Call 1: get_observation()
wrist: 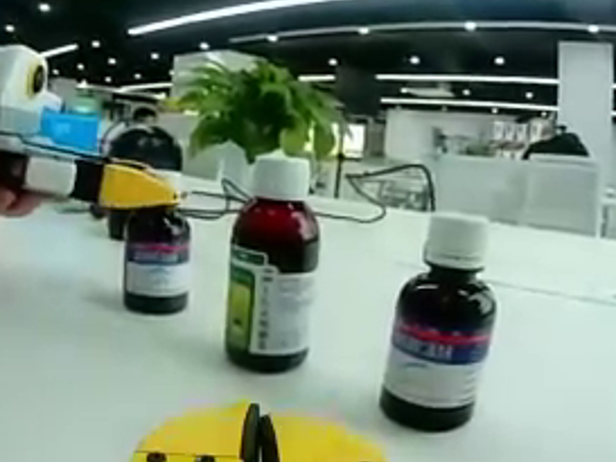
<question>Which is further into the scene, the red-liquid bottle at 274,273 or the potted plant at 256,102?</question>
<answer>the potted plant</answer>
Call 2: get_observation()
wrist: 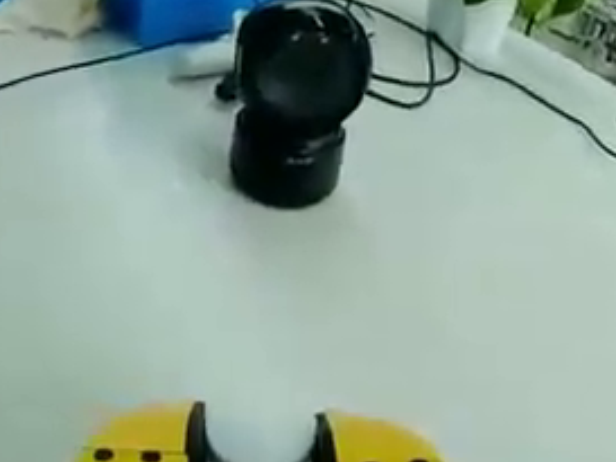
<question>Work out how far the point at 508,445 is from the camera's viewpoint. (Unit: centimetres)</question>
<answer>21.5 cm</answer>
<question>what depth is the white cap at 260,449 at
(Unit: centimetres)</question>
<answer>9.2 cm</answer>
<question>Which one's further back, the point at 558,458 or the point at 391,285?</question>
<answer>the point at 391,285</answer>
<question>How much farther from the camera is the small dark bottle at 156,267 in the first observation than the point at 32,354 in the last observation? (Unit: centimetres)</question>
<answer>10.0 cm</answer>
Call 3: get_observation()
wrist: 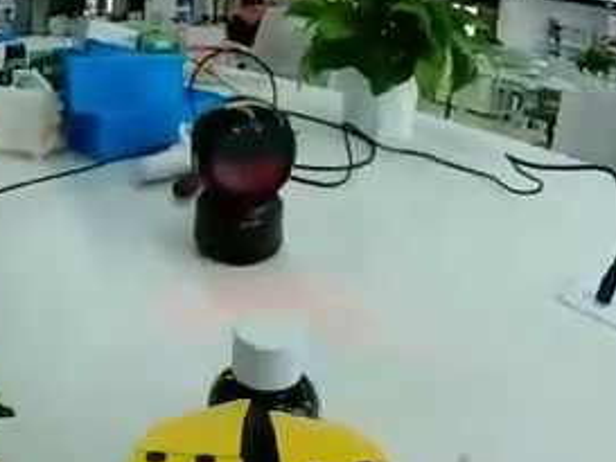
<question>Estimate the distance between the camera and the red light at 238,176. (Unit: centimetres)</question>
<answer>38.4 cm</answer>
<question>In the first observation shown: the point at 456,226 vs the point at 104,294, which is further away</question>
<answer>the point at 104,294</answer>
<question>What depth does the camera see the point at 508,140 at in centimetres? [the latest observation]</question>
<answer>95.1 cm</answer>
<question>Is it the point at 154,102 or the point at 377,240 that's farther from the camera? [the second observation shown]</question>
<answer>the point at 154,102</answer>
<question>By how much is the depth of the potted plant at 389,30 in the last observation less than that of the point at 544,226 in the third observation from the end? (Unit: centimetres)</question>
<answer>41.2 cm</answer>
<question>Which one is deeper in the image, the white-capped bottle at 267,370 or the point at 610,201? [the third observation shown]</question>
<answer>the point at 610,201</answer>
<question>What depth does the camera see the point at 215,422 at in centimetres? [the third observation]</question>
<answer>9.3 cm</answer>
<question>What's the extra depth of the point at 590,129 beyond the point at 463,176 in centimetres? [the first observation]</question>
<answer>321.1 cm</answer>
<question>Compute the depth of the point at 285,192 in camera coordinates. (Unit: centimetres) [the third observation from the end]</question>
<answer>24.5 cm</answer>
